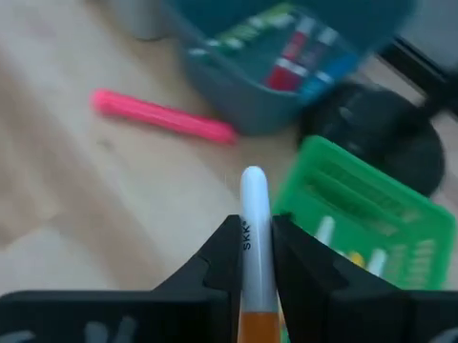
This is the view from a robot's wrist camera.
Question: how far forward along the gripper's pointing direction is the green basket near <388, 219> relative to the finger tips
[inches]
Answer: around 4.3 in

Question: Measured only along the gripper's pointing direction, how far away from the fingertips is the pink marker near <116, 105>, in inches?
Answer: around 6.4 in

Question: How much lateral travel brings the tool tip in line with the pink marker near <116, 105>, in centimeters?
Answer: 10.2 cm to the left

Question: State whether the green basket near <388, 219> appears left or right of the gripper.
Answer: right

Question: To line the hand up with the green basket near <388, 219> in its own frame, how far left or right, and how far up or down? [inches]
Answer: 4.4 in to the right, 2.3 in down

